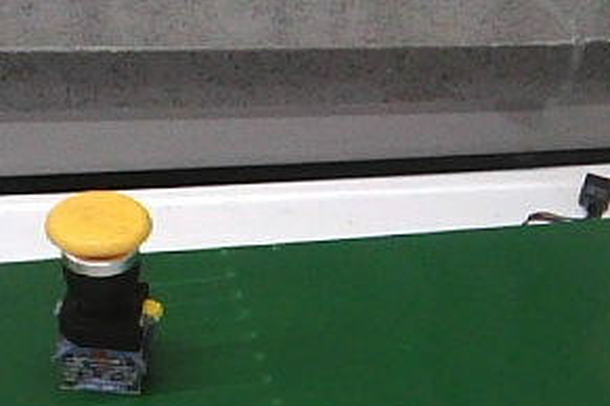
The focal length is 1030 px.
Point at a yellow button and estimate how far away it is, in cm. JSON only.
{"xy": [99, 222], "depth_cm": 37.6}
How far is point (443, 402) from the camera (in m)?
0.419
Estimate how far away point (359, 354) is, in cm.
44.0
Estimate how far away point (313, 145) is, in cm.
68.5
